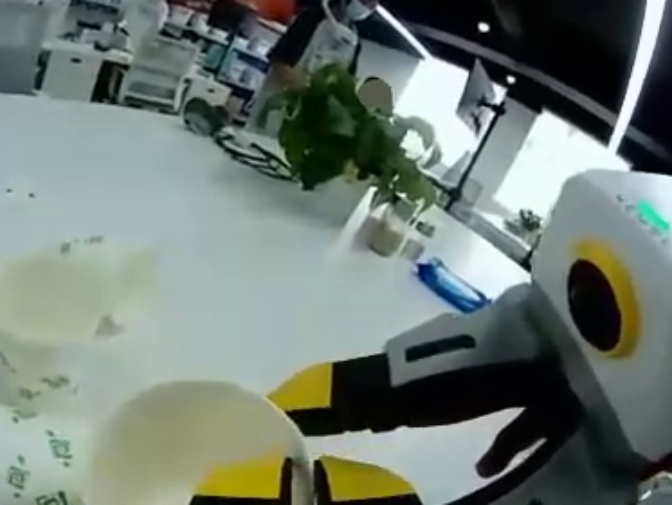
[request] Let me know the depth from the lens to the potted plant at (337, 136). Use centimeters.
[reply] 70.3
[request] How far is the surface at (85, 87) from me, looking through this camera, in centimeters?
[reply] 187.1
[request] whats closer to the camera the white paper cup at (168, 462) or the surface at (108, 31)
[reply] white paper cup at (168, 462)
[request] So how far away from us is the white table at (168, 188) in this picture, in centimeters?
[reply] 57.6
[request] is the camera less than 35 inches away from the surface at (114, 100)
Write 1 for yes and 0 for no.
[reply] 0
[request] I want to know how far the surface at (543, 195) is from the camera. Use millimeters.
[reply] 4561
